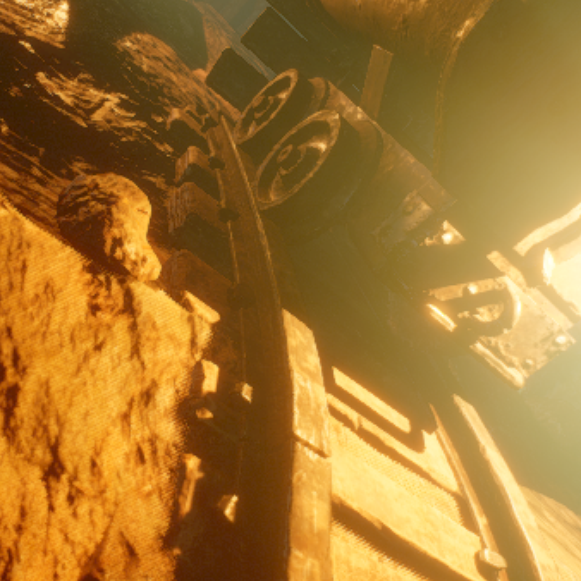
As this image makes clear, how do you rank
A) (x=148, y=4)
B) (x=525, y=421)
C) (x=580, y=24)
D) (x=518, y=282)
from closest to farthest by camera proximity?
(x=580, y=24) → (x=518, y=282) → (x=525, y=421) → (x=148, y=4)

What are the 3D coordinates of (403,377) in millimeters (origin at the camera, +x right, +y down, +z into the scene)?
(323, 243, 1799)

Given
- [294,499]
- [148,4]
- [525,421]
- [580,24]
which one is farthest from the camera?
[148,4]

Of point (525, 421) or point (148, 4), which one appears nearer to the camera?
point (525, 421)

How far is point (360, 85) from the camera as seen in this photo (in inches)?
84.9

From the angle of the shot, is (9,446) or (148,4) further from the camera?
(148,4)

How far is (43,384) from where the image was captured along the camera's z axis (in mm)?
744

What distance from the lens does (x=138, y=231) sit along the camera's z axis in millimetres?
955

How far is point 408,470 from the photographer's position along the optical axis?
143 cm

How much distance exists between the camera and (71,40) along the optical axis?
1.92 meters

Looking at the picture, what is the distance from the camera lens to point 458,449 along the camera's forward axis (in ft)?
5.28

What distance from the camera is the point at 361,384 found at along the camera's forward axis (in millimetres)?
1456

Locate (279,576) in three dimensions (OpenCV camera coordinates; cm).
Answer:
(-2, 37, 80)

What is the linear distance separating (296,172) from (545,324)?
68cm

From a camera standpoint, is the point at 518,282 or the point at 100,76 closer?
the point at 518,282

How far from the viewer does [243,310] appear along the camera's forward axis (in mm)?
1176

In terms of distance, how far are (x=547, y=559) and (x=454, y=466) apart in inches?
9.6

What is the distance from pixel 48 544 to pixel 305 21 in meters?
2.27

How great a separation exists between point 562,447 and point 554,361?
1080 millimetres

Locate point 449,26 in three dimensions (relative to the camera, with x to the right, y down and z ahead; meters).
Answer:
(0.32, -0.55, 1.11)

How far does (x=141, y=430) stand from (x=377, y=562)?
0.51 m

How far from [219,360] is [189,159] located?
0.93 m

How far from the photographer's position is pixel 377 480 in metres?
1.21
